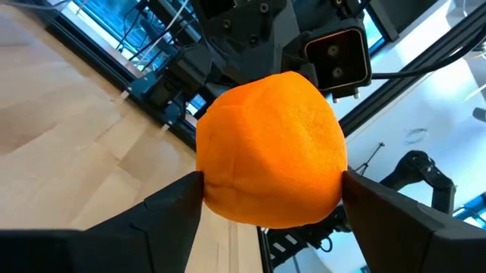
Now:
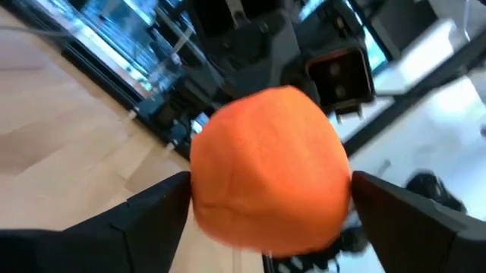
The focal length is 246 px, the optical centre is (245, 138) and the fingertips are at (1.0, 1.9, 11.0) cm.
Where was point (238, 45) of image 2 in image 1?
[236, 26]
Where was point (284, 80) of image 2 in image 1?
[283, 63]
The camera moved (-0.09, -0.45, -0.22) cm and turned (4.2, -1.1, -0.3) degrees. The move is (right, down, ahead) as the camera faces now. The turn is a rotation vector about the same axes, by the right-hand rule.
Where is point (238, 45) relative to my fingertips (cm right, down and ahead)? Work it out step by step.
In image 1: (236, 26)
Lens distortion: small
With the camera's turn undone = (236, 26) rotated by (-4.2, 1.1, 0.3) degrees = (241, 47)
Shift in x = 241 - 238 = 3 px, too small to triangulate
Depth ≈ 18.6 cm
Right of the camera = (x - centre x) × depth / focal length = (238 - 245) × 18.6 / 246 = -0.5 cm
Down from the camera = (y - centre y) × depth / focal length = (45 - 138) × 18.6 / 246 = -7.0 cm
From the fingertips = (right, down, depth) - fingertips = (-0.5, -7.0, 18.6) - (1.0, 1.9, 11.0) = (-1.5, -8.9, 7.6) cm
Between the fingers? no
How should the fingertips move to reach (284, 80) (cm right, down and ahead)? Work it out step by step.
In image 1: (283, 63)
Lens distortion: small
With the camera's turn undone = (283, 63) rotated by (-4.2, 1.1, 0.3) degrees = (287, 82)
Shift in x = 287 - 284 = 3 px, too small to triangulate
Depth ≈ 18.2 cm
Right of the camera = (x - centre x) × depth / focal length = (284 - 245) × 18.2 / 246 = 2.9 cm
Down from the camera = (y - centre y) × depth / focal length = (80 - 138) × 18.2 / 246 = -4.3 cm
From the fingertips = (right, down, depth) - fingertips = (2.9, -4.3, 18.2) - (1.0, 1.9, 11.0) = (1.9, -6.2, 7.2) cm
Between the fingers? no
